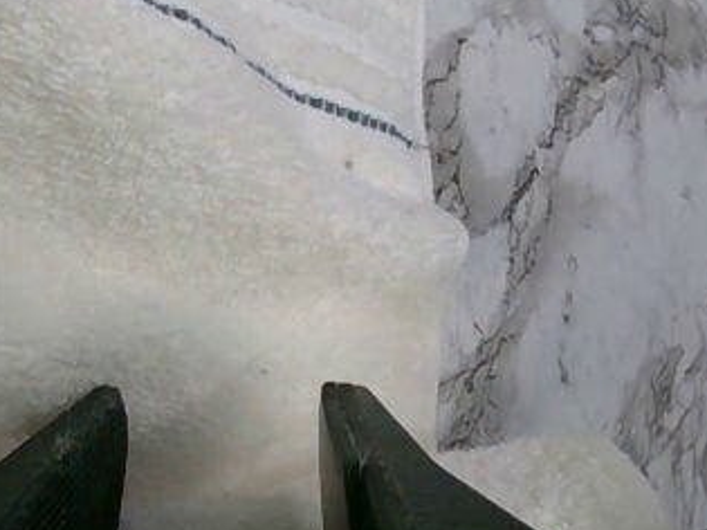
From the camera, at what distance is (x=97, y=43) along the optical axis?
14.0 cm

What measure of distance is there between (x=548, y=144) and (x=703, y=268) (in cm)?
14.6

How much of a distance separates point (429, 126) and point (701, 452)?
8.61 inches

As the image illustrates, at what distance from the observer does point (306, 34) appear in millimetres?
194

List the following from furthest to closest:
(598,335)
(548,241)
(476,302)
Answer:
(598,335) > (548,241) > (476,302)

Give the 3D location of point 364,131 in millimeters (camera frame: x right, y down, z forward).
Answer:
(2, -28, 206)

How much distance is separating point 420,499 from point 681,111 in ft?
1.19

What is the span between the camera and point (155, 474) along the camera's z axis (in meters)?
0.15

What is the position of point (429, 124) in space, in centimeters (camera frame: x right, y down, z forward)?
(1.9, -3.6, 25.7)

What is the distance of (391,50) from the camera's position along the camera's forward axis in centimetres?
22.0

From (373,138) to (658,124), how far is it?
22.4 centimetres

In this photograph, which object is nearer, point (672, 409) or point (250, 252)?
point (250, 252)

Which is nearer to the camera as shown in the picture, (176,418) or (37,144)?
(37,144)

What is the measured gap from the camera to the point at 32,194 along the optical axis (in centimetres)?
13.8

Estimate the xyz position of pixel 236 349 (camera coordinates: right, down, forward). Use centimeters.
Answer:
(-2.1, 1.5, 16.9)

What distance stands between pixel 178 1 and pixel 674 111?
0.991ft

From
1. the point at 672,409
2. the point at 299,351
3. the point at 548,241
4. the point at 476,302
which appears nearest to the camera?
the point at 299,351

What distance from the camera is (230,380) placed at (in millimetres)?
167

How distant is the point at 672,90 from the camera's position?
0.42 meters

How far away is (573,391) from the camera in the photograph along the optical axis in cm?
31.2

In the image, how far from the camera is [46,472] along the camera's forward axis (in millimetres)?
101

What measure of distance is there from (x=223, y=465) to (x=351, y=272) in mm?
49

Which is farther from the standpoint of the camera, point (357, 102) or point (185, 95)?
point (357, 102)
